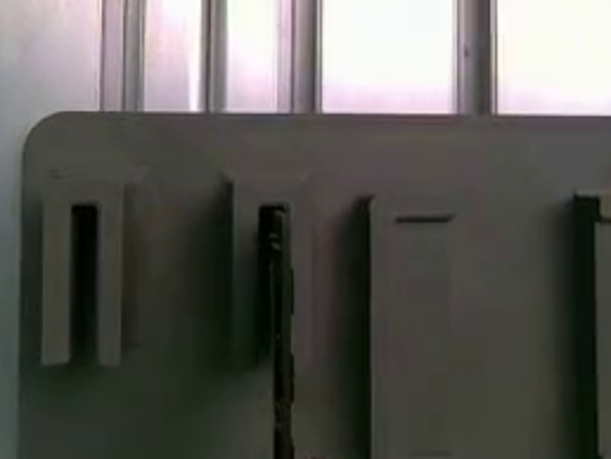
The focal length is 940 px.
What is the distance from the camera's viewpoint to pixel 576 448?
21.3 cm

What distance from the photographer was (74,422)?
0.20m

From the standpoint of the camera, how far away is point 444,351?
0.663 ft

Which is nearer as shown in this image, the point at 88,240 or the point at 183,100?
the point at 88,240

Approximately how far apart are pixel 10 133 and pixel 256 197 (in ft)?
0.18

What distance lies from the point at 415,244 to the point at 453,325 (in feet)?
0.07

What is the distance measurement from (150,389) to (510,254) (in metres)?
0.08

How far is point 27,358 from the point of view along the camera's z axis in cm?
20.0

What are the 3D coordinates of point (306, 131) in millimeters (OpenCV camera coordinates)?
(0, -21, 201)

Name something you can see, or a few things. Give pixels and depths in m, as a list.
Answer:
- raised blocks [81,280]: 0.184 m

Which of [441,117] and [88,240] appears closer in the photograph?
[88,240]

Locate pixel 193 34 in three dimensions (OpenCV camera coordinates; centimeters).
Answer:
(-2.5, -4.3, 20.4)

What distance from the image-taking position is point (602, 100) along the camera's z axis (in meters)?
0.21

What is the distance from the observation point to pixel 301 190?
19.7 centimetres

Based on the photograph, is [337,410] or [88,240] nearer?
[88,240]

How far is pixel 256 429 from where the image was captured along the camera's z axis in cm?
20.5

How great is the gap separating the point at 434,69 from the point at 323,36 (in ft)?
0.09

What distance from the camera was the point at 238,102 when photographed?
205mm
